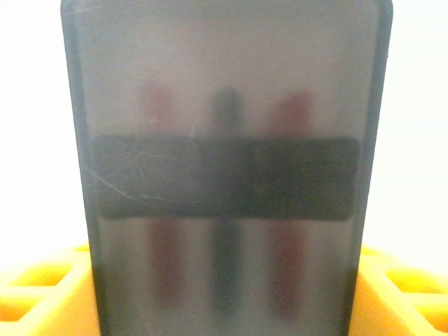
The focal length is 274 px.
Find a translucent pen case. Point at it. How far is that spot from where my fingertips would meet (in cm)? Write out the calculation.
Where the fingertips would meet: pixel (225, 252), depth ~ 9.5 cm
Translucent pen case: pixel (224, 175), depth ~ 5.7 cm
Ahead = object depth - fingertip depth = 5.7 - 9.5 = -3.8 cm
Right of the fingertips ~ -0.1 cm
Down from the fingertips ~ -2.8 cm
Straight-line distance = sqrt(ahead**2 + right**2 + down**2) = sqrt((-3.8)**2 + (-0.1)**2 + (-2.8)**2) = 4.7 cm
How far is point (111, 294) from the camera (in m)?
0.06
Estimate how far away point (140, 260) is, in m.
0.06
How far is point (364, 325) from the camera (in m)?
0.05
